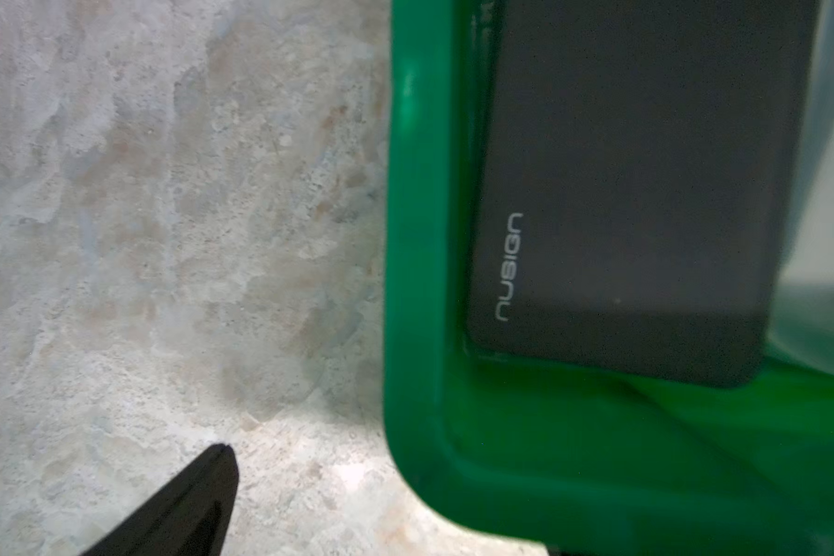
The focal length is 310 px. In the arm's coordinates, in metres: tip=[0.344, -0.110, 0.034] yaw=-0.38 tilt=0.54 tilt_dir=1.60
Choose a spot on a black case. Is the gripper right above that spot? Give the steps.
Black case: pixel (647, 109)
Going straight down, the gripper lands at: (400, 421)
Offset right in the picture: about 0.068 m
Offset up in the picture: about 0.089 m
Picture right, in the arm's axes = (cos(yaw), sin(yaw)) = (cos(-0.38), sin(-0.38)) = (0.929, -0.371)
Picture up, in the arm's axes = (-sin(yaw), cos(yaw)) = (0.371, 0.929)
Move = offset right * picture right + offset up * picture up = 0.068 * (0.929, -0.371) + 0.089 * (0.371, 0.929) = (0.096, 0.057) m
New position = tip + move = (0.344, -0.110) + (0.096, 0.057) = (0.440, -0.053) m
Distance to move = sqrt(0.096^2 + 0.057^2) = 0.112 m
Lined up (within 0.02 m)? 0.112 >= 0.02, so no
